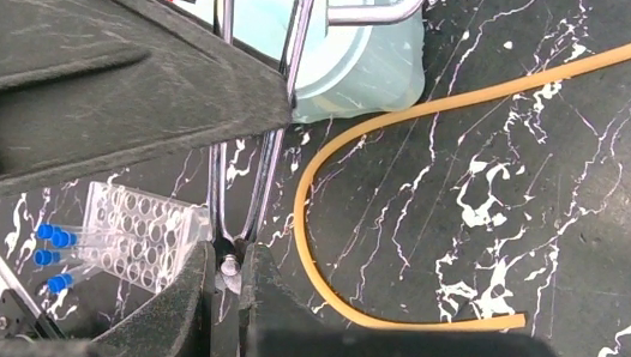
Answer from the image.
Which is nearer to us in this shot, the surface at x=474, y=13 or the surface at x=89, y=259? Answer in JSON.
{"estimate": "surface at x=474, y=13"}
what is distance of the surface at x=478, y=54 to the camera
In centimeters, please. Answer in JSON.
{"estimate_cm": 33.2}
What's the camera's distance to the surface at x=485, y=131? In centimeters, please. Answer in JSON.
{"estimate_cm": 32.4}
Could you check which is nearer to the camera, the surface at x=324, y=144 or the surface at x=455, y=227? Answer in JSON.
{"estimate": "surface at x=455, y=227"}
If you stretched a string from the surface at x=478, y=54 straight to the surface at x=485, y=131, how long would it be? In centimeters, please. Answer in JSON.
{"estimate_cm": 4.8}
Depth of the surface at x=482, y=46 from the viewer? In centimeters, please. Answer in JSON.
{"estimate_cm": 33.1}
